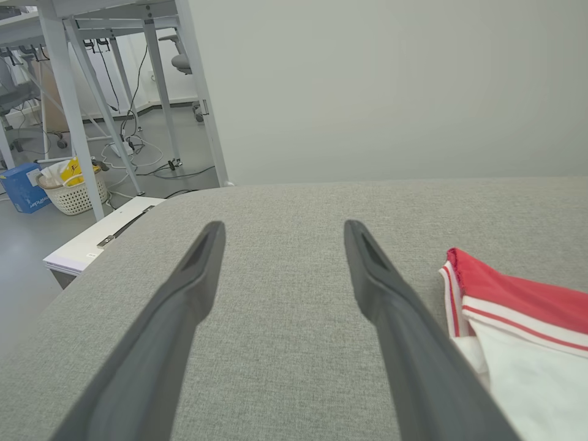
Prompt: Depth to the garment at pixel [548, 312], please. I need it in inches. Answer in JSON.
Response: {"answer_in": 8.8}

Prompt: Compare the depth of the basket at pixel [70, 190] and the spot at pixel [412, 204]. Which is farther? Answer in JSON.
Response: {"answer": "basket at pixel [70, 190]"}

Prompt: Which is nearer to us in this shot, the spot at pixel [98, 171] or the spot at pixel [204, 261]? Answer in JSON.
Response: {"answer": "spot at pixel [204, 261]"}

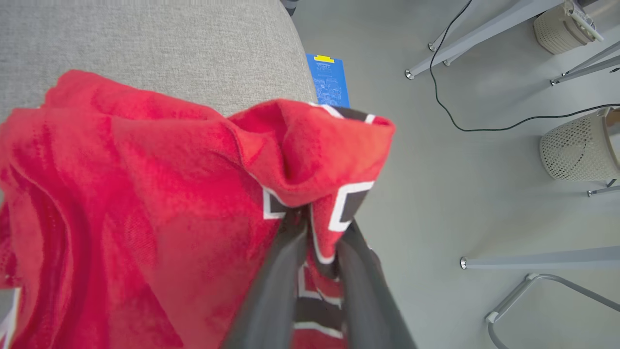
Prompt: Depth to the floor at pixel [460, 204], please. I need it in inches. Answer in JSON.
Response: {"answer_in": 34.8}

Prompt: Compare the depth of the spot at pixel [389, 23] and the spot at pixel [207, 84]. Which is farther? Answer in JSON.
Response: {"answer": "spot at pixel [389, 23]"}

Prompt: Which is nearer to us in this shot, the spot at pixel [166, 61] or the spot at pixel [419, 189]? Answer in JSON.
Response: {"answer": "spot at pixel [166, 61]"}

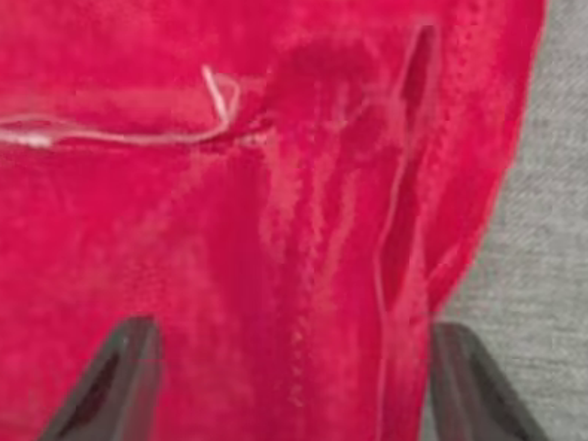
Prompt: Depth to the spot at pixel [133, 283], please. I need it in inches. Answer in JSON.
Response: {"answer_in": 4.8}

